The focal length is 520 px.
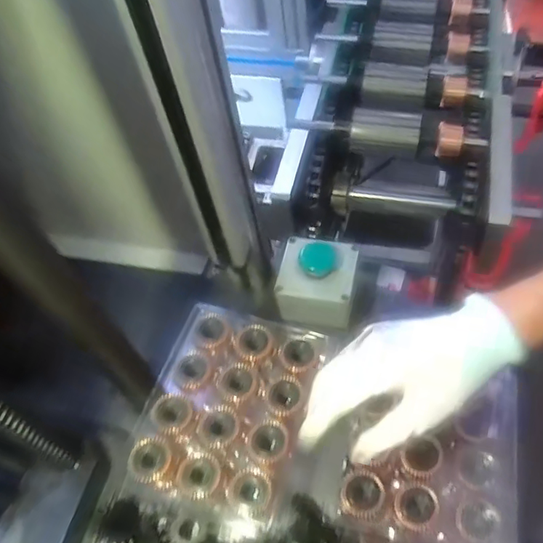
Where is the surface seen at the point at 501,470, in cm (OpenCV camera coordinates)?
(21.0, 18.2, 45.4)

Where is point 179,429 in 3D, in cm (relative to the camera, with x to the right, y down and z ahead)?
(-8.3, 14.6, 48.7)

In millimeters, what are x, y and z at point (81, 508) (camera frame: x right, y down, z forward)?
(-172, 216, 487)

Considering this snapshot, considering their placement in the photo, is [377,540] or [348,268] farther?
[348,268]

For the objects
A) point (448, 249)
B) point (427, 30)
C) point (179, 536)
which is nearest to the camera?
point (179, 536)

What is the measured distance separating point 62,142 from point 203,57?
235 millimetres

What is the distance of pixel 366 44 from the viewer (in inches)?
28.26

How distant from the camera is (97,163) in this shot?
1.816ft

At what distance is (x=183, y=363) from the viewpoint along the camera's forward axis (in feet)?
1.646

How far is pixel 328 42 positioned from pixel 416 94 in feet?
0.603

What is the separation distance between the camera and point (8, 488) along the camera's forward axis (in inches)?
18.80

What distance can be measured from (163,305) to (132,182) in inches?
6.47

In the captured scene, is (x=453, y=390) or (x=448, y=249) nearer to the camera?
(x=453, y=390)

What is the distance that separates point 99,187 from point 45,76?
0.135m

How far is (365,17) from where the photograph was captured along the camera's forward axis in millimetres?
789

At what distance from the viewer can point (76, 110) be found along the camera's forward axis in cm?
49.9

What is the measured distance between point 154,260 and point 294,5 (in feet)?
1.735

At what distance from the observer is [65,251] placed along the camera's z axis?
666mm

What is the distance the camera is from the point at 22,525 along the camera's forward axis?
0.470 metres

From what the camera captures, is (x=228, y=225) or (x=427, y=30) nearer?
(x=228, y=225)

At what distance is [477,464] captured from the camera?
45.8 cm

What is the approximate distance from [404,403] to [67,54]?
0.380 metres

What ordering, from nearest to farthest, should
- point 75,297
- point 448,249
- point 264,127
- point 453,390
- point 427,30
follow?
point 453,390 < point 75,297 < point 427,30 < point 264,127 < point 448,249
